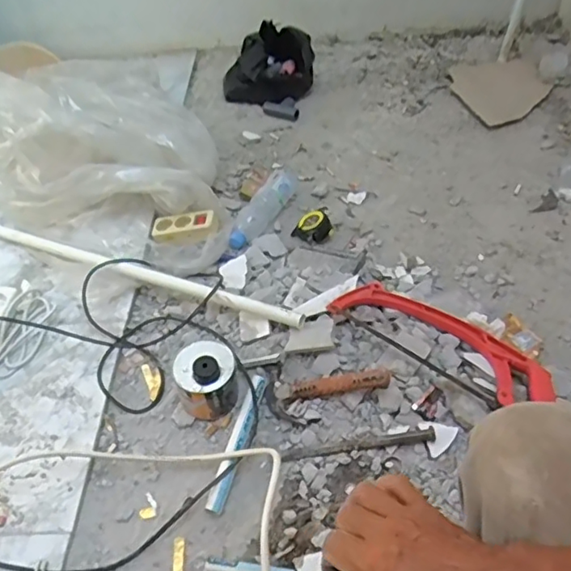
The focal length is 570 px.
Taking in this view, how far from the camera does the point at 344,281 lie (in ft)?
3.44

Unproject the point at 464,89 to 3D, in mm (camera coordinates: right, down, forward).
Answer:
(486, -532, 1555)

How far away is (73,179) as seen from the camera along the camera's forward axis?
124.6 centimetres

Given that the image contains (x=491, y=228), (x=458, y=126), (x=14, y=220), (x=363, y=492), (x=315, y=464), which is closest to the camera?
(x=363, y=492)

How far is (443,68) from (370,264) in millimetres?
827

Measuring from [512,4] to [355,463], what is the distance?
142.5 cm

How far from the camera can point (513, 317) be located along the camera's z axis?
1021 mm

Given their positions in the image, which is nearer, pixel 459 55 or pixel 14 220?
pixel 14 220

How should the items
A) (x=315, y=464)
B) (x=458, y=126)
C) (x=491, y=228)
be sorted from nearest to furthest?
(x=315, y=464) < (x=491, y=228) < (x=458, y=126)

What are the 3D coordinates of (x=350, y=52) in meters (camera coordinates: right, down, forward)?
(0.200, -0.716, 1.758)

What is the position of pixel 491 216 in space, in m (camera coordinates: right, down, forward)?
(0.436, -0.147, 1.215)

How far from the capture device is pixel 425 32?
5.841 feet

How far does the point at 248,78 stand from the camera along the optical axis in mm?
1552

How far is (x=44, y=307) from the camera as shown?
110.3 cm

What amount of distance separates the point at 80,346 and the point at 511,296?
0.80 m

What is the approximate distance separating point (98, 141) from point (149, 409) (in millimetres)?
623

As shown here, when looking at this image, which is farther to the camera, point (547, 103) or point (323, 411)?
point (547, 103)

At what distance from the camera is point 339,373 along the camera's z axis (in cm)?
94.6

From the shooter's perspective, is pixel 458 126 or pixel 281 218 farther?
pixel 458 126

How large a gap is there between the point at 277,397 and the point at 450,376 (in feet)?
0.91

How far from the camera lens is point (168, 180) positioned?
120.5 centimetres

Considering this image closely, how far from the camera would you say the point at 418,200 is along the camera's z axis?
1280 mm

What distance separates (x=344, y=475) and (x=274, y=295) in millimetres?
357
